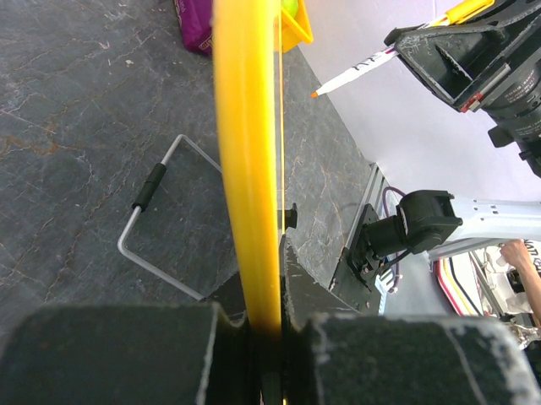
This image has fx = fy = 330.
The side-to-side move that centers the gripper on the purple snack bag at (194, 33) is 91mm to the left.
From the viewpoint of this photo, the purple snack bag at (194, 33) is 388mm away.
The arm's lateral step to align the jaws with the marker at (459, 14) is 156mm to the right.
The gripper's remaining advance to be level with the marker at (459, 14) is 214mm.
